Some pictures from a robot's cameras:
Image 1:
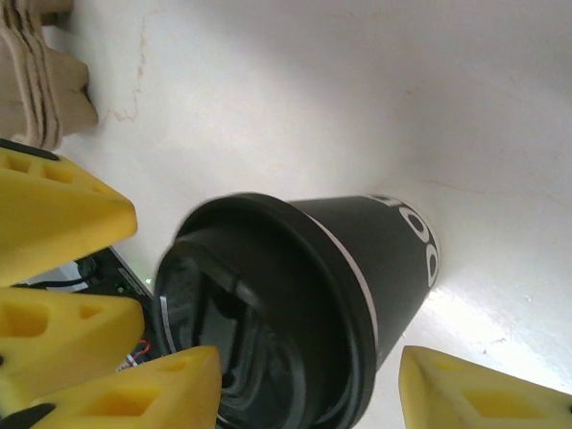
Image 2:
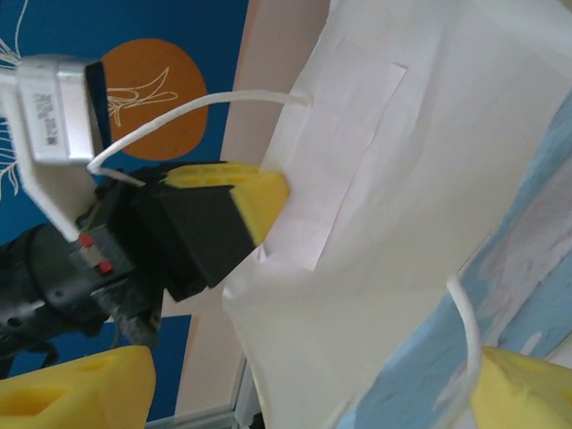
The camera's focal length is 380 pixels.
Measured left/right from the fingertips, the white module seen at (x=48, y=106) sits 0.106 m to the left.
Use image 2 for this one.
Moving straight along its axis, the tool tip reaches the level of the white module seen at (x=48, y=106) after 0.088 m.
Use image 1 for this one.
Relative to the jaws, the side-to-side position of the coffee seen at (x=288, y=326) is 0.006 m to the left.
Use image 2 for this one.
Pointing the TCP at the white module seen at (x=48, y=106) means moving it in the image up.
